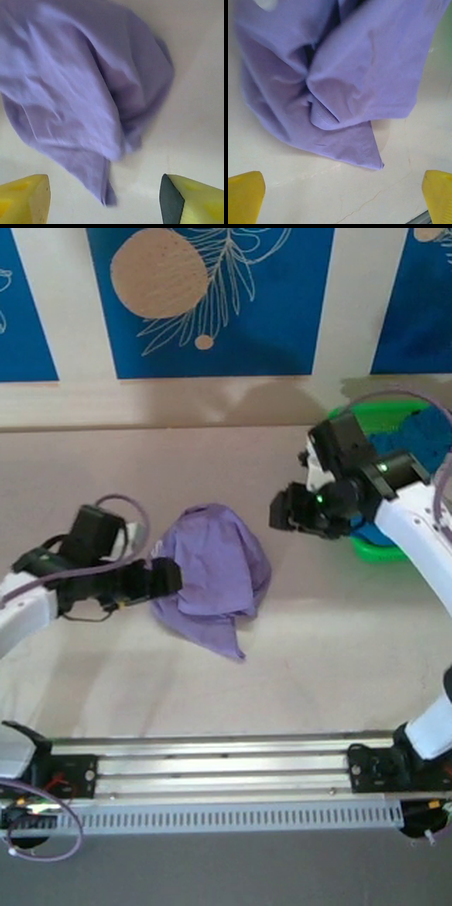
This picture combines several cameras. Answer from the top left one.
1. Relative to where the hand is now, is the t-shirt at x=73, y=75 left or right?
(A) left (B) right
(A) left
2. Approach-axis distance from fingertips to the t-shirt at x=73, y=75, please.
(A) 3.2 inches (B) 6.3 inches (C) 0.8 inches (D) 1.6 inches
(B) 6.3 inches
